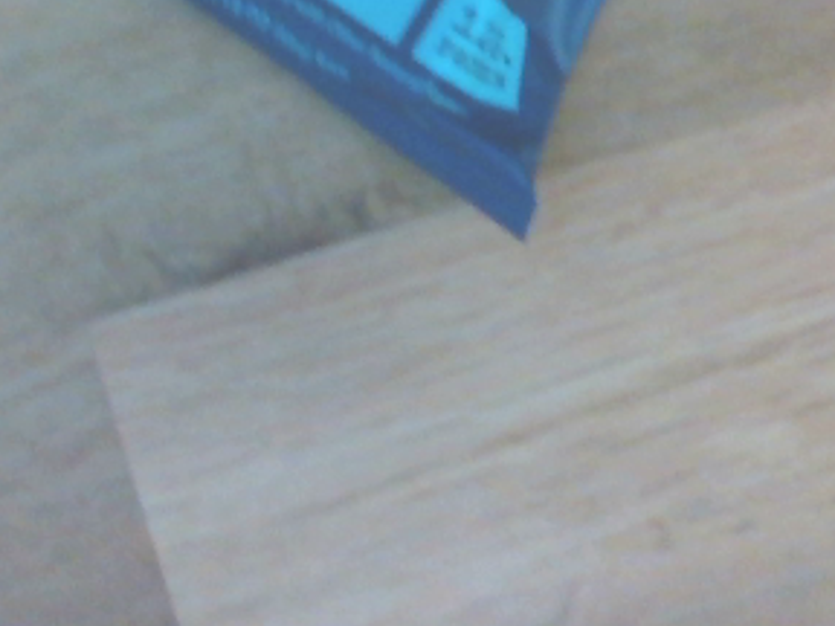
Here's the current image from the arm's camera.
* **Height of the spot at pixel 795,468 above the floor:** 0.0 in
